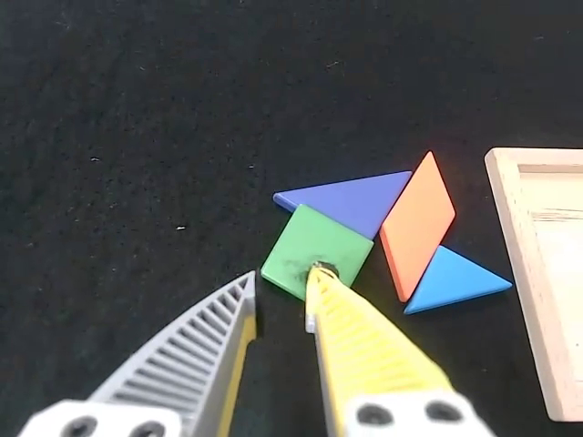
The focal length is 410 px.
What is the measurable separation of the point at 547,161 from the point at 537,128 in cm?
2.4

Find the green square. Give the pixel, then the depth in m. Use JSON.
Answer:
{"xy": [319, 259], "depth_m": 0.164}

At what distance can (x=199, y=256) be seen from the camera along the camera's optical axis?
0.573 ft

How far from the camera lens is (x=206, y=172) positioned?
0.627 feet

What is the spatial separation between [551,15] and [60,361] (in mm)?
312

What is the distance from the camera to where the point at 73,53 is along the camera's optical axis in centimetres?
21.5

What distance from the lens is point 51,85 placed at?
0.206m

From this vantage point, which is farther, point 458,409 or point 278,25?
point 278,25

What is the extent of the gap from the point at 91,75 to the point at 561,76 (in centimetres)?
25.0

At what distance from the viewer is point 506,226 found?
186mm

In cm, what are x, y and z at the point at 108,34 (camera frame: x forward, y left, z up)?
(22.2, 9.2, 9.6)

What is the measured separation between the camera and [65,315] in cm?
16.2

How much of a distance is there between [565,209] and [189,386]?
0.615 ft

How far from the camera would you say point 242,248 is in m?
0.177

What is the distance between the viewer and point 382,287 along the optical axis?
0.567 ft

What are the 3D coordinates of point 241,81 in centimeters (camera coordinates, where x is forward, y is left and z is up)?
(21.5, 2.1, 6.8)

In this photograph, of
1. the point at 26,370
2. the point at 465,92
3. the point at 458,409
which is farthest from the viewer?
the point at 465,92

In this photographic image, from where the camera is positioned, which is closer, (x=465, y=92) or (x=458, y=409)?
(x=458, y=409)
